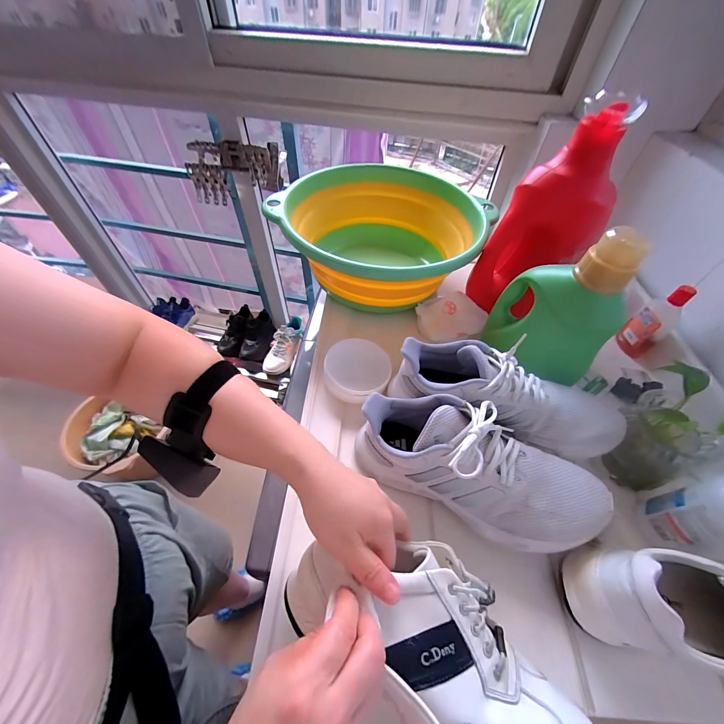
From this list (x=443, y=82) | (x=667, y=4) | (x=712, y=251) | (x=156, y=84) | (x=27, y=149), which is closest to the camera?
(x=667, y=4)

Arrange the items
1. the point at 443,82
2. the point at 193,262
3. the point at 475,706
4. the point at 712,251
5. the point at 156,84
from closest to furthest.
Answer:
the point at 475,706 → the point at 712,251 → the point at 443,82 → the point at 156,84 → the point at 193,262

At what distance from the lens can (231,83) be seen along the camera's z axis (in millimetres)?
777

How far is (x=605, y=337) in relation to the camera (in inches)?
14.15

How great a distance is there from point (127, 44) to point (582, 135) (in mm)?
1203

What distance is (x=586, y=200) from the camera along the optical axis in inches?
16.00

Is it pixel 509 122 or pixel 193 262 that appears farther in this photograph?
pixel 193 262

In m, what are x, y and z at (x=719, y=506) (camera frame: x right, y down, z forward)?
(0.352, 0.142, 0.302)

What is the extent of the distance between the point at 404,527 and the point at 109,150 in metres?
2.37

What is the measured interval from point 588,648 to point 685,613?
10.7 cm

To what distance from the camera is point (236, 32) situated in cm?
73.3

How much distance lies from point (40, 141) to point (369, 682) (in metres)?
1.81

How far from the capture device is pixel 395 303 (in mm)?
545

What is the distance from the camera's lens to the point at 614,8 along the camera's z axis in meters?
0.54

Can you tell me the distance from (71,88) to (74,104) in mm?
858

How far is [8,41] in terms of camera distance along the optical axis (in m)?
0.93

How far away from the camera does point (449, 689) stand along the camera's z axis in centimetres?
22.2

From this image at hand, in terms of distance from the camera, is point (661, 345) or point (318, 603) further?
point (661, 345)

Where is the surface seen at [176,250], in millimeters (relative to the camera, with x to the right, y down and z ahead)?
(-1331, -799, 2204)

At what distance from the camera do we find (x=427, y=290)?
1.765ft

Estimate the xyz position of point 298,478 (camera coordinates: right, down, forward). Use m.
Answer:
(-0.052, 0.095, 0.251)

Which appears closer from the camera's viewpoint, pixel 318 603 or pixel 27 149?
pixel 318 603

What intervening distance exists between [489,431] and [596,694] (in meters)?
0.25
